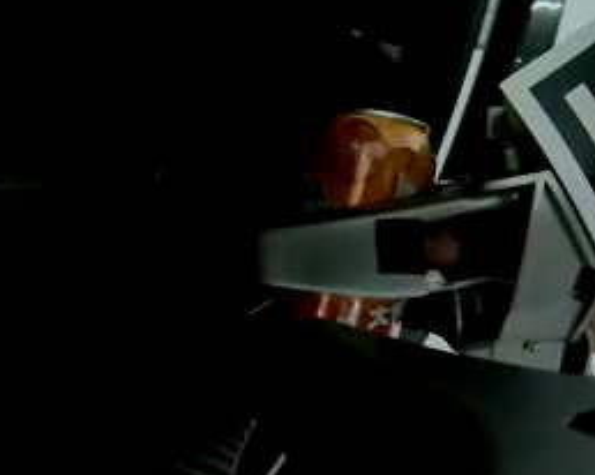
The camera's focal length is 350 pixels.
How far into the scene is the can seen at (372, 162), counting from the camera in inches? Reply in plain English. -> The scene depth at the can seen at (372, 162) is 5.7 inches.
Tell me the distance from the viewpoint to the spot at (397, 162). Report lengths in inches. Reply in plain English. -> Looking through the camera, the spot at (397, 162) is about 5.8 inches away.
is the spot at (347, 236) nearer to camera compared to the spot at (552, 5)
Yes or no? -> Yes.
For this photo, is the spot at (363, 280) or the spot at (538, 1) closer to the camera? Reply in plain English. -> Between the spot at (363, 280) and the spot at (538, 1), the lens is nearest to the spot at (363, 280).
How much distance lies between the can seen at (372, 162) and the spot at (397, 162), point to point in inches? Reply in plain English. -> The can seen at (372, 162) and the spot at (397, 162) are 0.5 inches apart.
